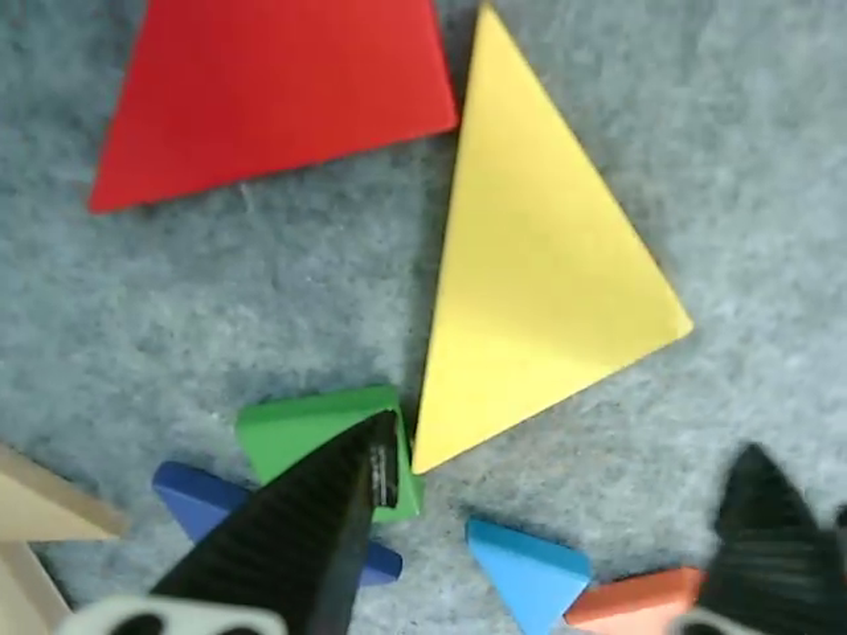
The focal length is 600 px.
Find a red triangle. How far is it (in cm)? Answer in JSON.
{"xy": [278, 93], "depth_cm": 9.7}
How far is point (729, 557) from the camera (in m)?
0.083
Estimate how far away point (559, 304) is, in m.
0.114
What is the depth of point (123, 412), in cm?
14.3
